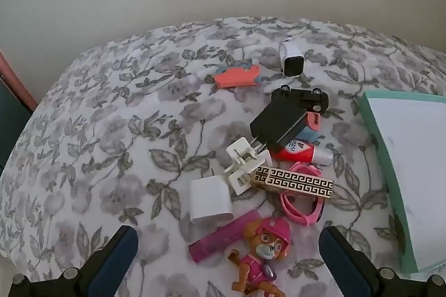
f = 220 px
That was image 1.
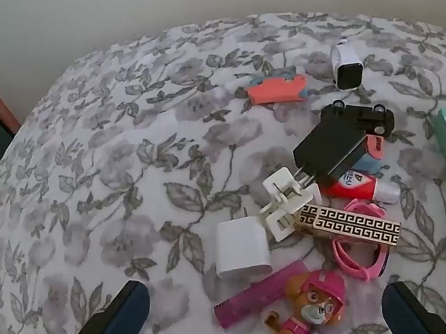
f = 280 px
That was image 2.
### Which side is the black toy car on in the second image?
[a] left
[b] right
[b]

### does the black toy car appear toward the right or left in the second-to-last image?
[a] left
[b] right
[b]

